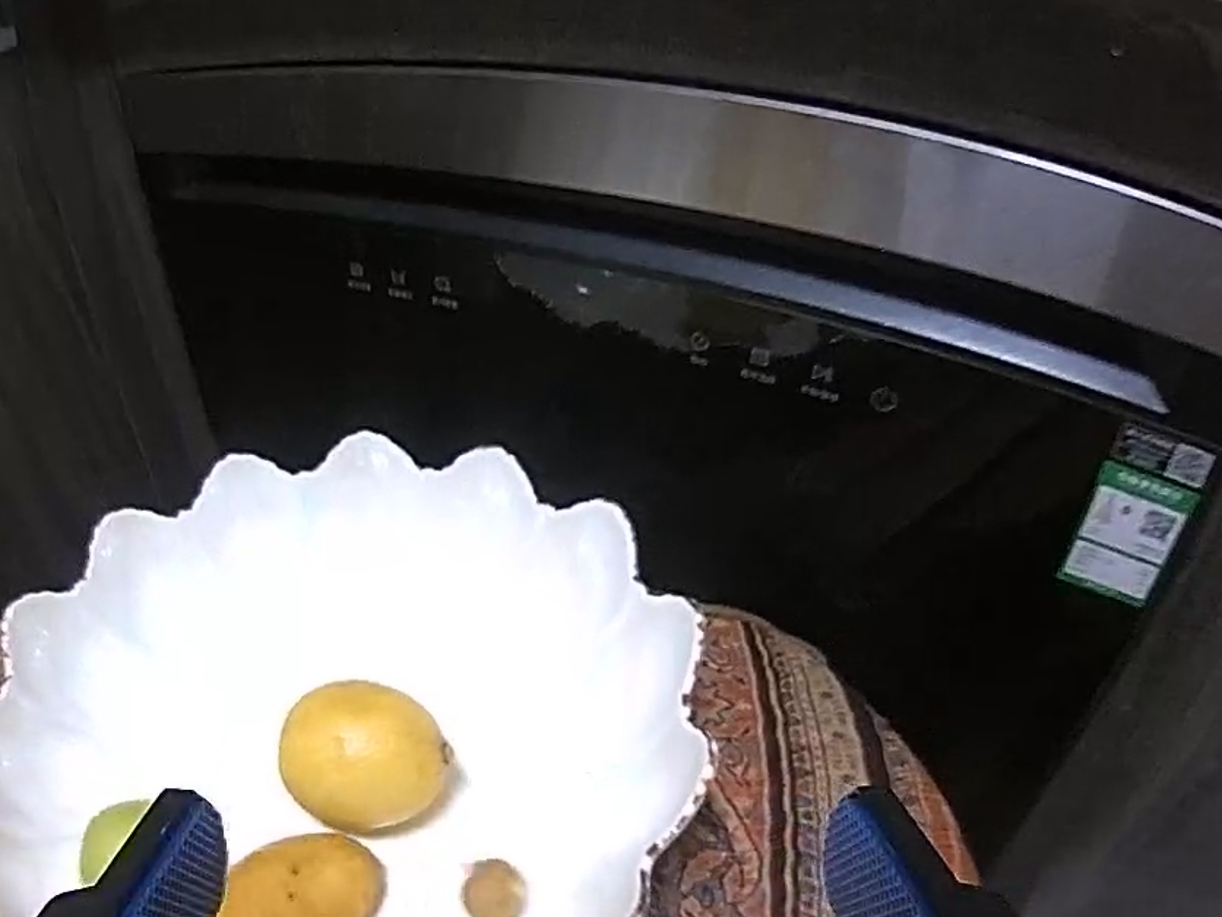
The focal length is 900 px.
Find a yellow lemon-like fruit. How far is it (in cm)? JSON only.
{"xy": [360, 755], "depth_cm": 30.7}
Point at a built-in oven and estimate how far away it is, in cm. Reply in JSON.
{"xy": [912, 398], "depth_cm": 34.1}
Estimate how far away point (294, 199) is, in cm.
45.1
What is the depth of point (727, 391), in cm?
39.0
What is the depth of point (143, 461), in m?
0.64
